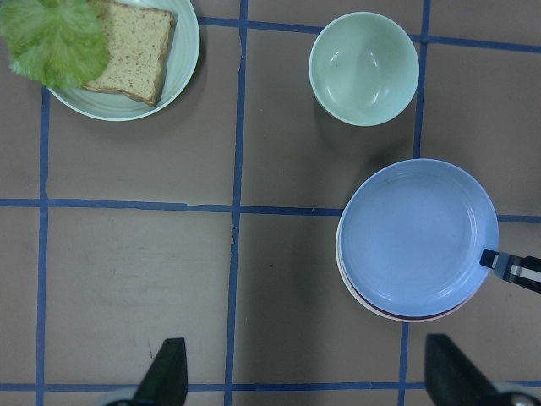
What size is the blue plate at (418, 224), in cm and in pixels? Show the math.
Physical span ≈ 20.5 cm
Edges: (346, 274), (490, 202)
Apparent span = √((490 - 346)² + (274 - 202)²) = 161 px
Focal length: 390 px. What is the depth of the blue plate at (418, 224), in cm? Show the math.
Distance = focal length · physical span / apparent span = 390 · 20.5 / 161 = 49.7 cm
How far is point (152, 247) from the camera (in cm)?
51.3
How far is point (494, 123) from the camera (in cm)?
55.0
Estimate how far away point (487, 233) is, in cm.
51.2
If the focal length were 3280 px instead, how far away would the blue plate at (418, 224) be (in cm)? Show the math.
Distance = focal length · physical span / apparent span = 3280 · 20.5 / 161 = 417.6 cm
